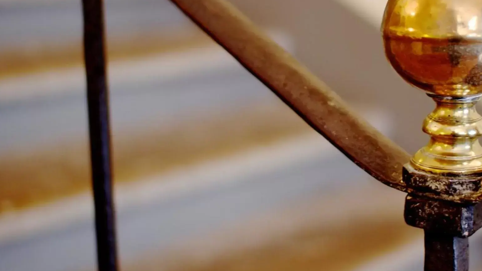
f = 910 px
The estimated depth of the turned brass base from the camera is 64.0 cm.
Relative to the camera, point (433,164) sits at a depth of 64.5 cm.
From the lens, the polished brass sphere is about 60.0 cm away.
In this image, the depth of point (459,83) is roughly 62.5 cm.
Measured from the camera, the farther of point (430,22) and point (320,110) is point (320,110).
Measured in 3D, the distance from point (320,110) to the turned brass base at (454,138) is 12.6 cm.
